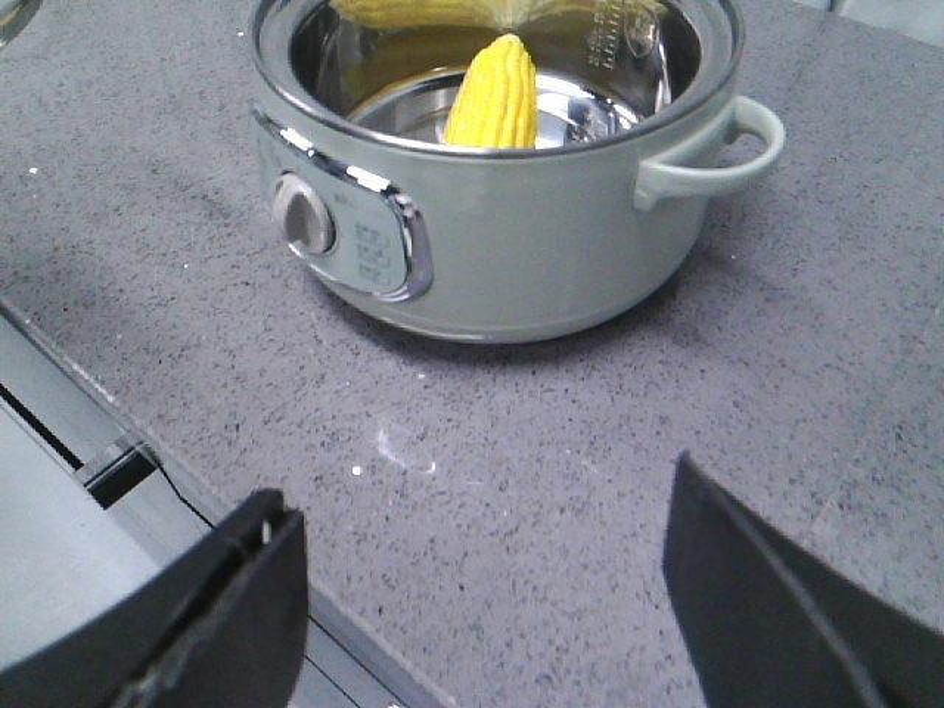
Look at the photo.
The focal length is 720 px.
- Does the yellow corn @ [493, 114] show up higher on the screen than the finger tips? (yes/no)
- yes
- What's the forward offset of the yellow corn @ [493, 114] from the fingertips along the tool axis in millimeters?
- 295 mm
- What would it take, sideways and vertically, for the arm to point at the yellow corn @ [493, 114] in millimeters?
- 8 mm right, 47 mm up
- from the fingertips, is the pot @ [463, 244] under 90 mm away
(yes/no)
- no
